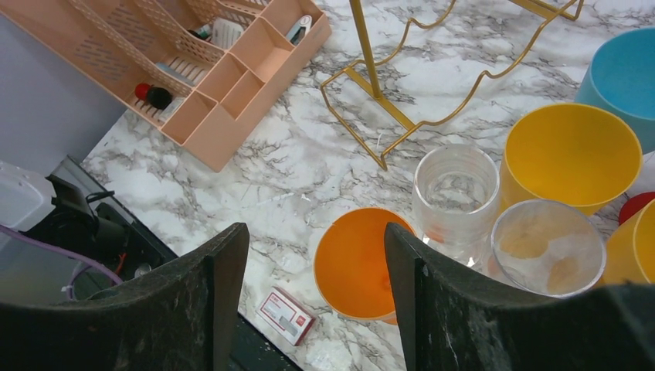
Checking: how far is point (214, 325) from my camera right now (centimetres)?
Around 10.5 centimetres

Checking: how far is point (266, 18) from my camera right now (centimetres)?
Around 55.3 centimetres

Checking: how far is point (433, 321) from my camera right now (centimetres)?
Around 8.2 centimetres

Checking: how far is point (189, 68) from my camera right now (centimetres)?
Around 67.6 centimetres

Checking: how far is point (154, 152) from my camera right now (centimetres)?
Around 61.9 centimetres

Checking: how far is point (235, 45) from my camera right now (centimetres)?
Around 53.2 centimetres

